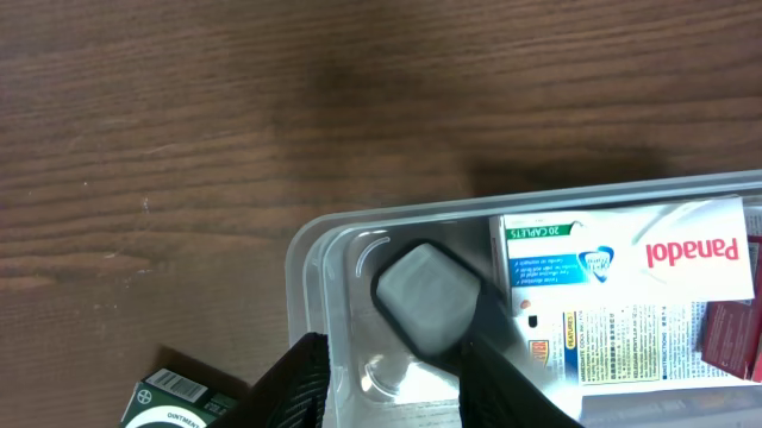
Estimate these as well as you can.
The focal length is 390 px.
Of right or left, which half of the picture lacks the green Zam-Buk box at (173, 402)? Right.
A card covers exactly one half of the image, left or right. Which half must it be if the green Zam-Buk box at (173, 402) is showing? Right.
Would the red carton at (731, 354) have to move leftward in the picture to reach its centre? Yes.
